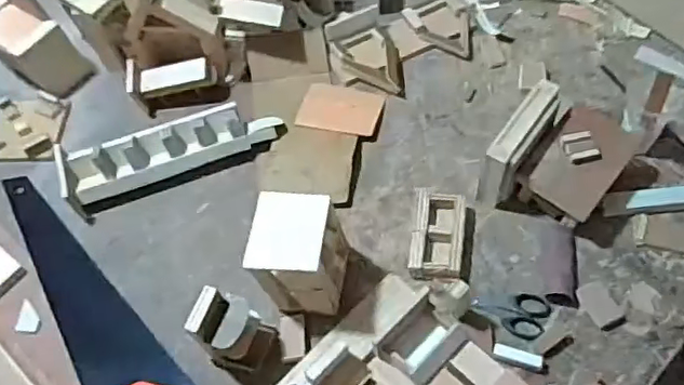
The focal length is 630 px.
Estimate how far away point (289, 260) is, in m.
0.70
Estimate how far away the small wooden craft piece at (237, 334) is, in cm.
71.8
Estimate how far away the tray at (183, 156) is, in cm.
87.3
